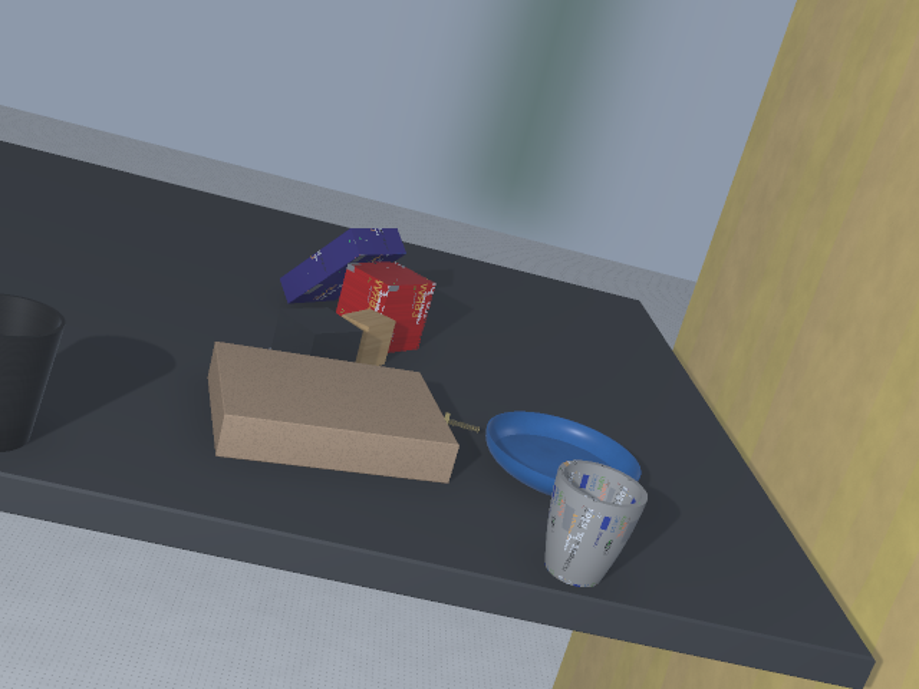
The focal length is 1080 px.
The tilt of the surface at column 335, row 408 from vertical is 90 degrees.
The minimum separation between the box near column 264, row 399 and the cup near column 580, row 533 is 0.103 m.
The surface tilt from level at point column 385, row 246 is 45 degrees.
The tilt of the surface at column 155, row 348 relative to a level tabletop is 0 degrees.
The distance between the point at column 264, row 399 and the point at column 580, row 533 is 0.272 m.
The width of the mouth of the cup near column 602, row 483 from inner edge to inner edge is 0.059 m.
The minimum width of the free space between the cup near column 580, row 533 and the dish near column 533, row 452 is 0.068 m.
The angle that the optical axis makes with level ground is 19 degrees.
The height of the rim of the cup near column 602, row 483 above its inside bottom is 0.070 m.
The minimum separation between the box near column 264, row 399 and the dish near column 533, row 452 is 0.044 m.
